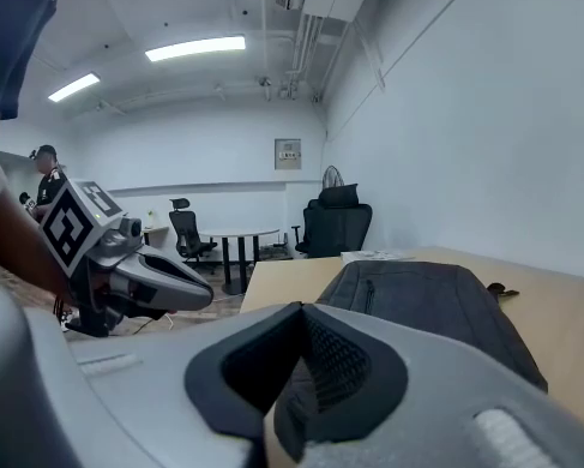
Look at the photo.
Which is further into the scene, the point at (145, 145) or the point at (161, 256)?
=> the point at (145, 145)
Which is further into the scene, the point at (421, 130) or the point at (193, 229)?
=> the point at (193, 229)
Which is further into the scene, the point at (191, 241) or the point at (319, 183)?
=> the point at (319, 183)
